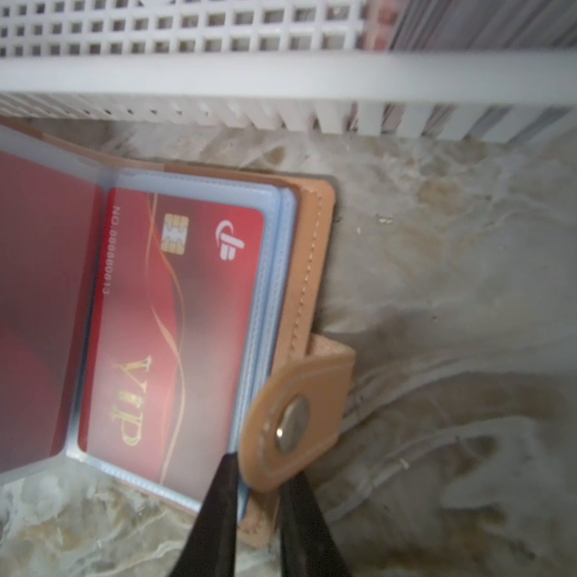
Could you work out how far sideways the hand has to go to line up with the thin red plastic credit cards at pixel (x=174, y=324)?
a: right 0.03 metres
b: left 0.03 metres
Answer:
b
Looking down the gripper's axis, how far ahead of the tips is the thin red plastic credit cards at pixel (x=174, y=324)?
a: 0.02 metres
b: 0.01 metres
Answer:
a
